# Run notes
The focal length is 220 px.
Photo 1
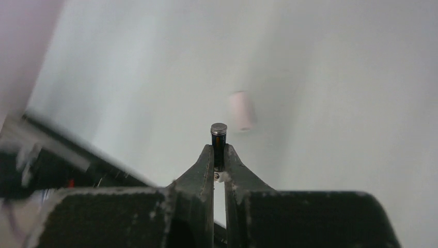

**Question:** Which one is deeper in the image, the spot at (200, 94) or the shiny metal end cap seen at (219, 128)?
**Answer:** spot at (200, 94)

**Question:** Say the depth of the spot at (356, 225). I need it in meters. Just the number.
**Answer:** 0.03

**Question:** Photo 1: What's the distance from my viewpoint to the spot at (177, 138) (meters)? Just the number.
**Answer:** 0.37

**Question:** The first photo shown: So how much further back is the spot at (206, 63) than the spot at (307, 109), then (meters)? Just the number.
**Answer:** 0.08

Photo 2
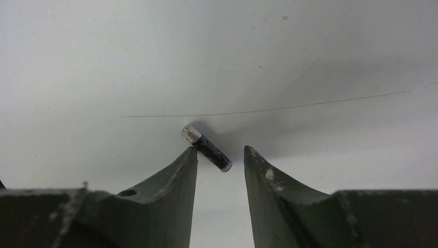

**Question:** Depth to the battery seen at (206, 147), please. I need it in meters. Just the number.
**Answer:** 0.14

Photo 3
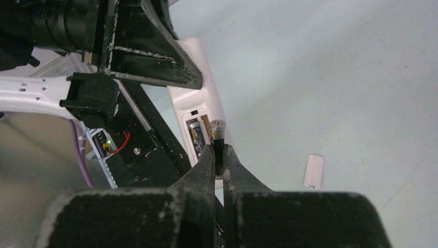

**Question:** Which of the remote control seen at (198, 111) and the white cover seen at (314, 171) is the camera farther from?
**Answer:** white cover

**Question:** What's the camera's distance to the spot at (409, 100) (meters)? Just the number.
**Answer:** 0.41

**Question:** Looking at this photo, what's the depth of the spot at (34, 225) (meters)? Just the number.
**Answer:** 0.44

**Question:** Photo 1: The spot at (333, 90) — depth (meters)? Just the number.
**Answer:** 0.29

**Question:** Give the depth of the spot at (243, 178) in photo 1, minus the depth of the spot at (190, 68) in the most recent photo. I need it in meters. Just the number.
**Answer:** -0.10

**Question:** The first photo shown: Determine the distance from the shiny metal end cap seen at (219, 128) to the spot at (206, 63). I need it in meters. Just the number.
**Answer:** 0.26

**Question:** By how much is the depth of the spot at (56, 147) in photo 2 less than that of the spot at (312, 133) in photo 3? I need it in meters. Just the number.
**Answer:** 0.28

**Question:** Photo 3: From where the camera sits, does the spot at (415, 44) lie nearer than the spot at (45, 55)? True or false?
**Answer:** True.

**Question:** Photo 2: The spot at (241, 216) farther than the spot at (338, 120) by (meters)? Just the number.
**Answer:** 0.04

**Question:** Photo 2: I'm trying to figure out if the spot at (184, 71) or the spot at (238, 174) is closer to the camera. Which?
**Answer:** spot at (184, 71)

